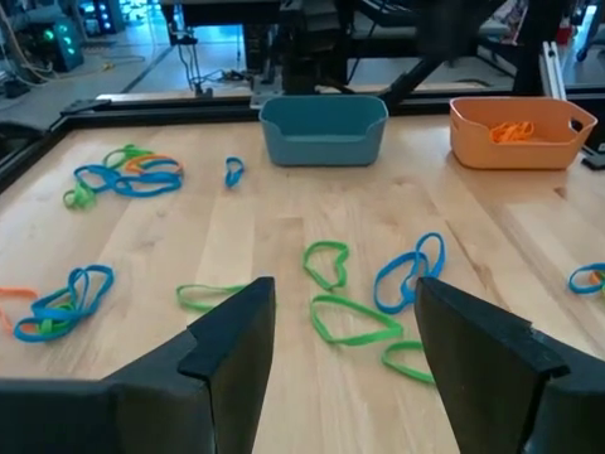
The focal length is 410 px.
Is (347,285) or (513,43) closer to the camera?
(347,285)

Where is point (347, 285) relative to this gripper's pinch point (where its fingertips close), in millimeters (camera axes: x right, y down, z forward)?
(24, 27, 221)

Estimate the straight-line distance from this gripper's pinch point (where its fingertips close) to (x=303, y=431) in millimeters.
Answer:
156

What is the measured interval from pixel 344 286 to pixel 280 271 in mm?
57

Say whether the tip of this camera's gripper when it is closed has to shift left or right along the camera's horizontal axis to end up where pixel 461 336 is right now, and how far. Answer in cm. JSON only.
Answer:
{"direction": "right", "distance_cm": 2.0}

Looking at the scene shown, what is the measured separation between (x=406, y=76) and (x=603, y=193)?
32.5cm

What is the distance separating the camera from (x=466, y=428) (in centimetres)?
8.0

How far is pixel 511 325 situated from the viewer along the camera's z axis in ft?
0.246

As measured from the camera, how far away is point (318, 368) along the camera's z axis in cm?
26.6

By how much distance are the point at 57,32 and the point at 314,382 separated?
16.474 ft

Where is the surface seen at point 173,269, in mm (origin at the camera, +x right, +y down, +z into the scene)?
(-111, 36, 354)

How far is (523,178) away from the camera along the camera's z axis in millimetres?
472

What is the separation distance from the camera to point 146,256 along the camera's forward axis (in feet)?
1.214

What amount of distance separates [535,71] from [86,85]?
4.129 m

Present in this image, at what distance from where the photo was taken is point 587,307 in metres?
0.301

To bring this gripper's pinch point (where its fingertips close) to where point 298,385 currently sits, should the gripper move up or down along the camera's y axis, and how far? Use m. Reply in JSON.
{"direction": "down", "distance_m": 0.079}

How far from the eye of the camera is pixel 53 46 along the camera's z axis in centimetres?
409.6

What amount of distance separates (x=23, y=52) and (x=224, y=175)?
4.524 metres

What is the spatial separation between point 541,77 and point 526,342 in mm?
678

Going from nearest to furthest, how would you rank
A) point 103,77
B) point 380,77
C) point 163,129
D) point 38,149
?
1. point 38,149
2. point 163,129
3. point 380,77
4. point 103,77

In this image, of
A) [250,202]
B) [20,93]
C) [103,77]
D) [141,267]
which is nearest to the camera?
[141,267]

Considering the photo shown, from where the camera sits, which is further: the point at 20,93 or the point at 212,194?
the point at 20,93

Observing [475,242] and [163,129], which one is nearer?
[475,242]

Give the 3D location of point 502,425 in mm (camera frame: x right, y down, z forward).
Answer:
(34, 34, 68)

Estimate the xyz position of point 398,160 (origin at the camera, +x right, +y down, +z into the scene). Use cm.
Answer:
(12.2, -8.4, 51.6)

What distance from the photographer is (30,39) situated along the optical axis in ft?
13.037

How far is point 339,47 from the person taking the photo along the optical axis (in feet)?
3.059
